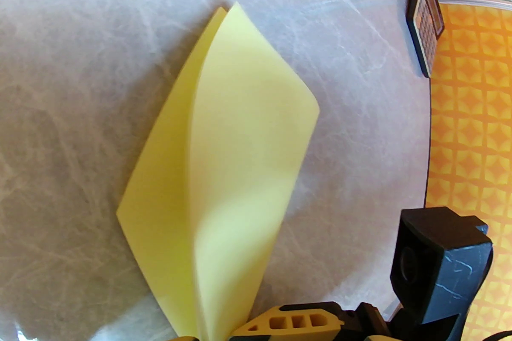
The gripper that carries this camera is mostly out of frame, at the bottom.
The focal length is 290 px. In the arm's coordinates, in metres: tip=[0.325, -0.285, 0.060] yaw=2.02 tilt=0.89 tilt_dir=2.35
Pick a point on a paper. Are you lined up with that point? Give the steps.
Paper: at (205, 202)
Spot straight below the gripper: (177, 290)
Offset right in the picture ≈ 0.018 m
Offset up in the picture ≈ 0.038 m
Picture right, in the arm's axes = (cos(yaw), sin(yaw)) = (cos(2.02), sin(2.02)) = (-0.434, 0.901)
Picture up, in the arm's axes = (-sin(yaw), cos(yaw)) = (-0.901, -0.434)
Move = offset right × picture right + offset up × picture up = 0.018 × (-0.434, 0.901) + 0.038 × (-0.901, -0.434) = (-0.042, 0.000) m
Goal = tip + move = (0.325, -0.285) + (-0.042, 0.000) = (0.283, -0.285) m
Length of the move = √((-0.042)² + 0.000²) = 0.042 m
Lined up (within 0.02 m)? 0.042 ≥ 0.02, so no
